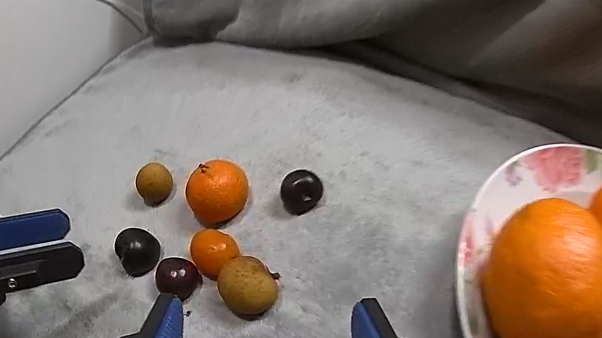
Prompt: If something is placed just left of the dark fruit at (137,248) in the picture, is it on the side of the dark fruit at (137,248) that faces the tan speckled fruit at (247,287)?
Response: no

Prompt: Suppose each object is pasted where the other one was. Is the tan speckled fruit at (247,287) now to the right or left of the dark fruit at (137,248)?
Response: left

